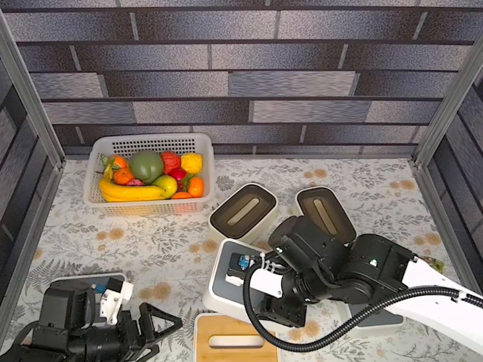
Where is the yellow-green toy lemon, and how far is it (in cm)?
(167, 182), 106.1 cm
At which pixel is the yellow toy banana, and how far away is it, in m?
(111, 193), 1.020 m
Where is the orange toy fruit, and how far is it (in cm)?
(196, 186), 108.5 cm
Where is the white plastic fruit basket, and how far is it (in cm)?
(128, 173), 110.0 cm
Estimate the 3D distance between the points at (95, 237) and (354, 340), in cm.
71.1
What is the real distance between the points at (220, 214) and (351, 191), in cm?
41.9
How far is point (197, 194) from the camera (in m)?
1.083
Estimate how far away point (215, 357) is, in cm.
78.8
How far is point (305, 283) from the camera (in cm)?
54.8
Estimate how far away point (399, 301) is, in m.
0.431
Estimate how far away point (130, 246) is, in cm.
102.6
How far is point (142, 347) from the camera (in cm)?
57.7
